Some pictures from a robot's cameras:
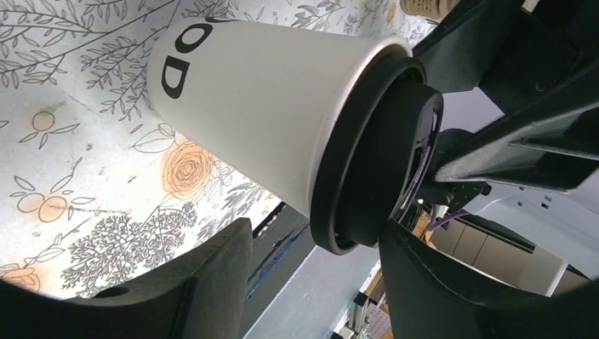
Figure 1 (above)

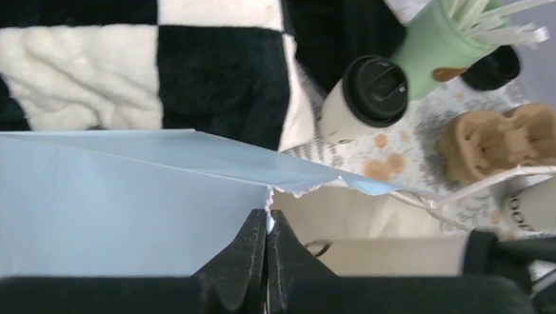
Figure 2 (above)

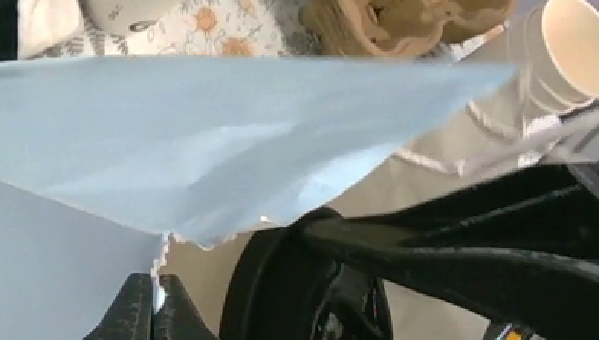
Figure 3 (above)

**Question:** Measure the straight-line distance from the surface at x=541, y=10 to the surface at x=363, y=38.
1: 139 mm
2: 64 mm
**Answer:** 1: 139 mm

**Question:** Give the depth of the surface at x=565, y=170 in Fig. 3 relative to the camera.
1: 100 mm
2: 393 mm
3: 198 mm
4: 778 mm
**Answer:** 3: 198 mm

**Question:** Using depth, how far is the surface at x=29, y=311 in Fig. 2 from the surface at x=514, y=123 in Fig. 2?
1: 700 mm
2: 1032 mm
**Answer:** 1: 700 mm

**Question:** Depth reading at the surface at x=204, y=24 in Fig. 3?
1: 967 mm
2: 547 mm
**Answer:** 2: 547 mm

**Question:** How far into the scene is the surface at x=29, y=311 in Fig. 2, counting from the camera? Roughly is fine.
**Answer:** 32 mm.

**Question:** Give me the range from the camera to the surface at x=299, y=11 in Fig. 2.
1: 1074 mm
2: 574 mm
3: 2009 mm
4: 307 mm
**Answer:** 2: 574 mm

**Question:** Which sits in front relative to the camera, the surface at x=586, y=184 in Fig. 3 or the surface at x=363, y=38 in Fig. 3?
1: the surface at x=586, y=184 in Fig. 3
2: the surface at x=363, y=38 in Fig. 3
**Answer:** 1: the surface at x=586, y=184 in Fig. 3

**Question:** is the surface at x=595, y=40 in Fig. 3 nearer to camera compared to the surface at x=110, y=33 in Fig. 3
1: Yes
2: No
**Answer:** 2: No

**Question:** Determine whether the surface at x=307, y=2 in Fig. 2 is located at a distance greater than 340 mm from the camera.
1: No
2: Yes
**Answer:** 2: Yes

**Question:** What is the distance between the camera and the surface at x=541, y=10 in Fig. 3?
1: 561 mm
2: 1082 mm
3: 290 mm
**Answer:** 1: 561 mm

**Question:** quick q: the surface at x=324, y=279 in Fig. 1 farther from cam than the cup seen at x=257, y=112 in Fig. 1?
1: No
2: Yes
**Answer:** 2: Yes

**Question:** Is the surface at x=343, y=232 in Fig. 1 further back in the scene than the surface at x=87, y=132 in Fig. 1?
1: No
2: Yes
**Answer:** 1: No

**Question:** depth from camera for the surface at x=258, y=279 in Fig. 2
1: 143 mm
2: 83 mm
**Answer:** 2: 83 mm

